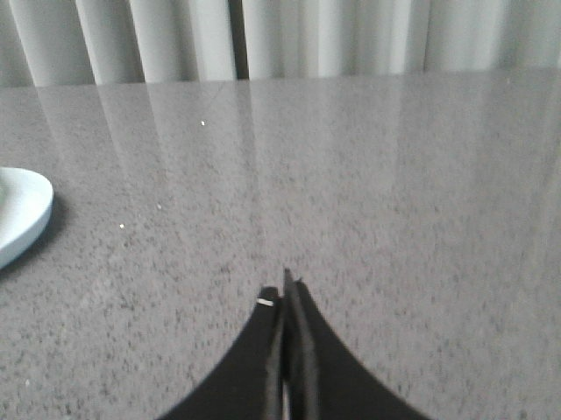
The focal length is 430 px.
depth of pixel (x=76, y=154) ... 0.472 metres
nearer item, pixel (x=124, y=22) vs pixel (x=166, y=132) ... Pixel (x=166, y=132)
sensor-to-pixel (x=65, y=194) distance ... 0.391 metres
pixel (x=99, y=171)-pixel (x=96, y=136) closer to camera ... Pixel (x=99, y=171)
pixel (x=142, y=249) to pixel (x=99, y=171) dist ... 0.156 metres
